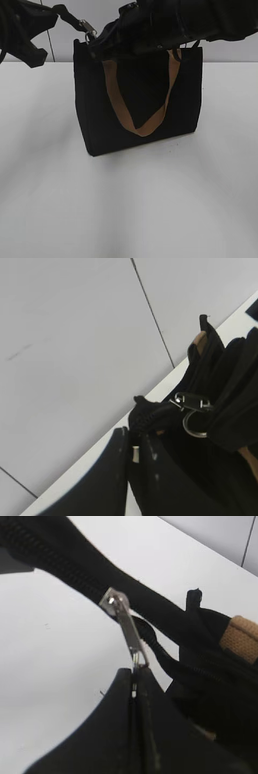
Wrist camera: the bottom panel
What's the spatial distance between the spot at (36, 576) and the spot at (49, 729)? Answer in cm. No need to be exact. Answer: Straight line: 29 cm.
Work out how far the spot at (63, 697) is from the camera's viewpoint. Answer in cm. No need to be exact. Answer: About 35 cm.
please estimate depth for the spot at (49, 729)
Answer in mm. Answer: 333 mm.
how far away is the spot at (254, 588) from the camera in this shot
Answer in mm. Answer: Its depth is about 402 mm.
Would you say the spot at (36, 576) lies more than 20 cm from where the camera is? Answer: Yes.
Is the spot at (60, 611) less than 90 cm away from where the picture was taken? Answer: Yes.
